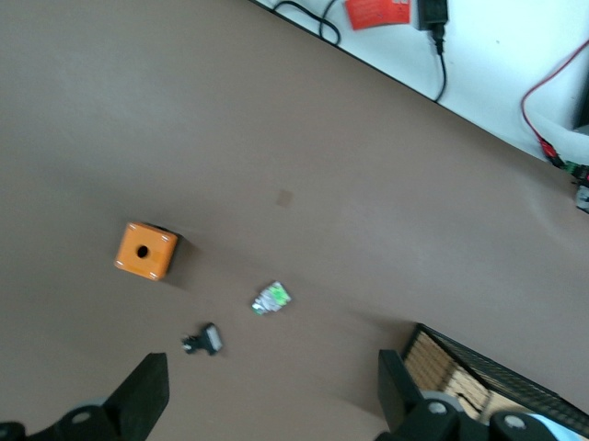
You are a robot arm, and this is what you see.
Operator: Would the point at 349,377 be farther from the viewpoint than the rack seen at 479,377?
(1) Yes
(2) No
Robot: (1) Yes
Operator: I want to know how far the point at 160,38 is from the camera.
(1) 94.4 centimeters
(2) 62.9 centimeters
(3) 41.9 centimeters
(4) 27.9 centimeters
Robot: (2) 62.9 centimeters
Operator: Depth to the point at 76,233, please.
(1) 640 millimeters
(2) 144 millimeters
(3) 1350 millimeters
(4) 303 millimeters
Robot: (1) 640 millimeters
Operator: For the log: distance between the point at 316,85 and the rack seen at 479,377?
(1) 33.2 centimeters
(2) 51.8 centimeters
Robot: (2) 51.8 centimeters
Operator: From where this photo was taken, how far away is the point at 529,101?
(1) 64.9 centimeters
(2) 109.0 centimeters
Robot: (1) 64.9 centimeters
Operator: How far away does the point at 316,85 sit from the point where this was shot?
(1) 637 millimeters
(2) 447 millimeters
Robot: (1) 637 millimeters
